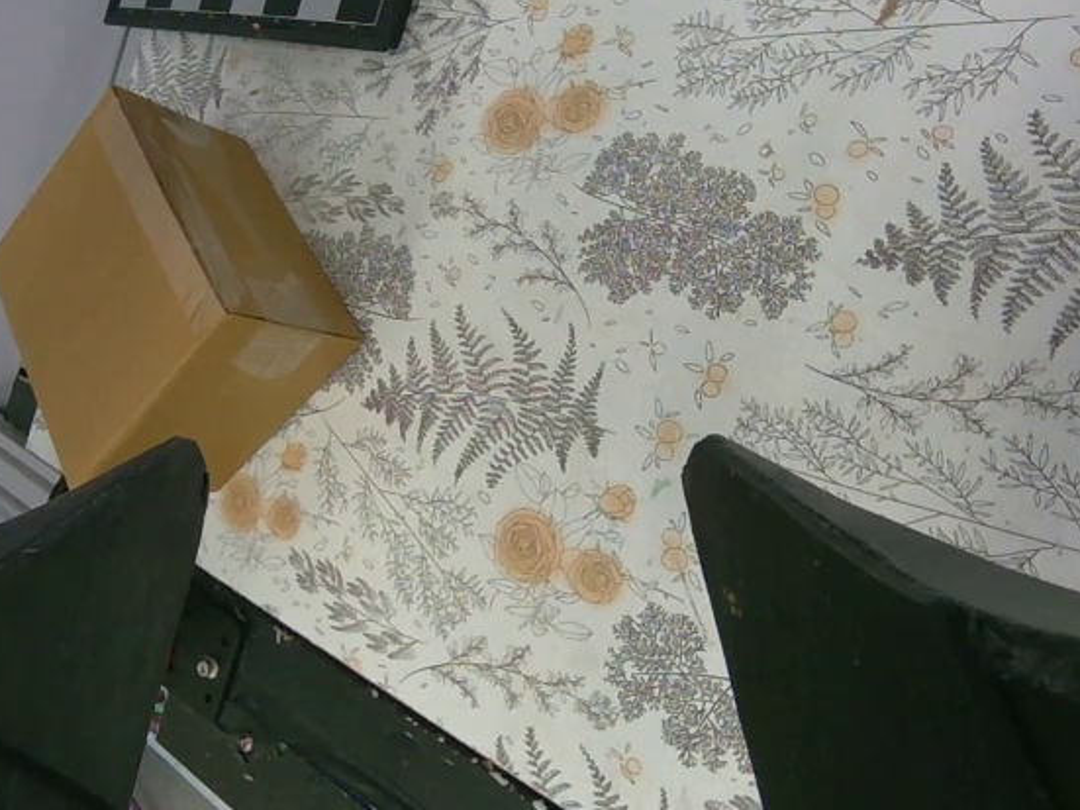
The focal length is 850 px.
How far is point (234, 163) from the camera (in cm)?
56.2
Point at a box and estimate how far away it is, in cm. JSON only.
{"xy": [179, 314], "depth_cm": 45.5}
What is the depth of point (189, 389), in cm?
47.0
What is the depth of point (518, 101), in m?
0.488
